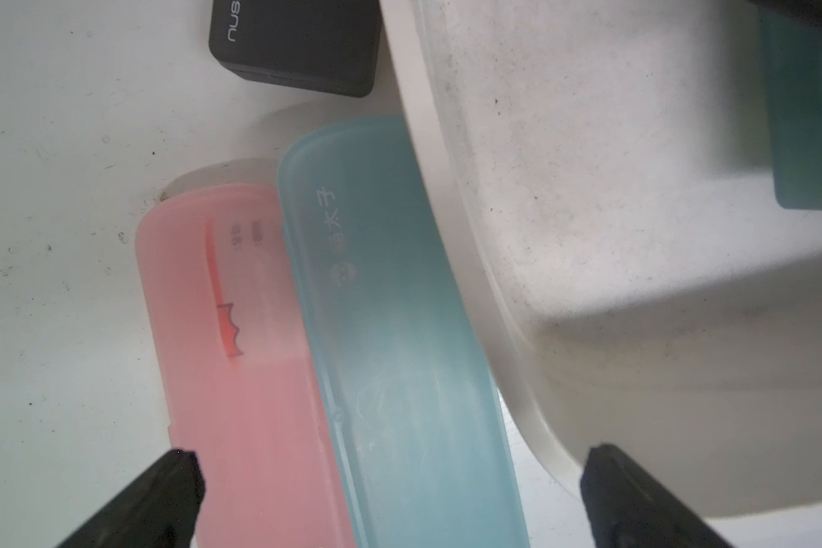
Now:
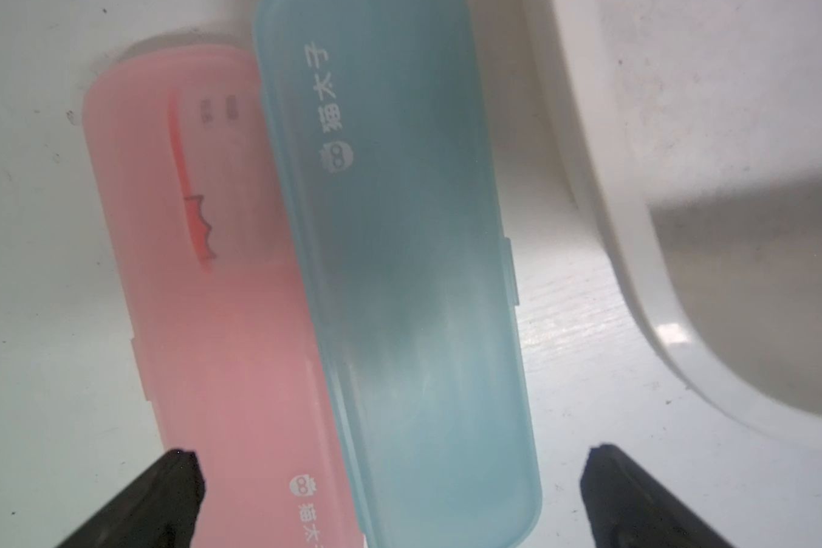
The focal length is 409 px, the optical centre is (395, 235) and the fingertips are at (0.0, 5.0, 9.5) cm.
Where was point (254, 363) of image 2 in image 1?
[274, 445]
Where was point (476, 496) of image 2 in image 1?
out of view
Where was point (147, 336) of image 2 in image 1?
[182, 422]
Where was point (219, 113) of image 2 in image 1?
[246, 236]
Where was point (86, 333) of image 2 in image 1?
[126, 422]
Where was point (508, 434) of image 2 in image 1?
[497, 505]
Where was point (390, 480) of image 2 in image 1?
out of view
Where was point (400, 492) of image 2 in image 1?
out of view
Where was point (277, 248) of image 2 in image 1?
[294, 346]
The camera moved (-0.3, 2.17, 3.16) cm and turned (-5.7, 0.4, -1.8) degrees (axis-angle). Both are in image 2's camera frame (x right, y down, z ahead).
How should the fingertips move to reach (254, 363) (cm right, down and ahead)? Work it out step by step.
In image 1: (274, 445)
Lens distortion: small, but non-square pixels can throw off triangulation
Depth by eye ≈ 16.0 cm
Right of the camera ≈ -5.6 cm
Down from the camera ≈ 4.7 cm
Offset = (right, down, depth) - fingertips = (-5.6, 4.7, 16.0) - (0.0, 5.0, 9.5) = (-5.6, -0.3, 6.5) cm
Would the fingertips close on that exact spot? no
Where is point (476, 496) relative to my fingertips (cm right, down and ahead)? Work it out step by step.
In image 1: out of view, so can't triangulate
Depth by eye ≈ 15.4 cm
Right of the camera ≈ 3.0 cm
Down from the camera ≈ 9.2 cm
Offset = (right, down, depth) - fingertips = (3.0, 9.2, 15.4) - (0.0, 5.0, 9.5) = (3.0, 4.2, 5.9) cm
Would the fingertips close on that exact spot? no
